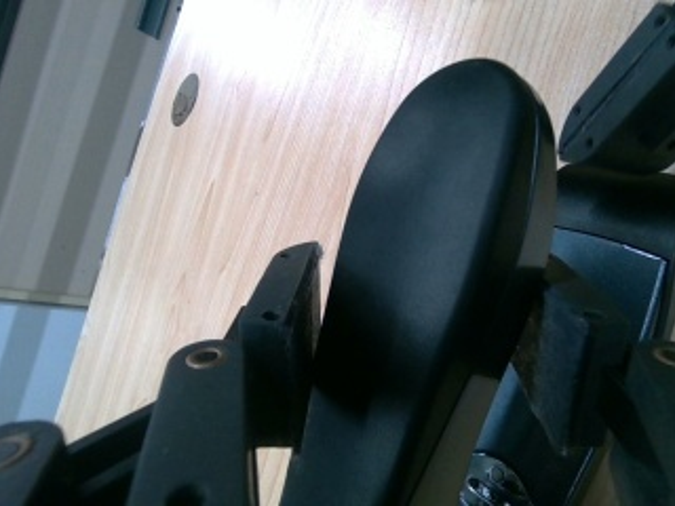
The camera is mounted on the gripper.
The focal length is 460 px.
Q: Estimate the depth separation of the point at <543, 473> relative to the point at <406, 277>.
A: 5.8 cm
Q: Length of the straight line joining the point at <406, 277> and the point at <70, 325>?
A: 148.8 cm
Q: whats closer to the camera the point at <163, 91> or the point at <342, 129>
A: the point at <342, 129>
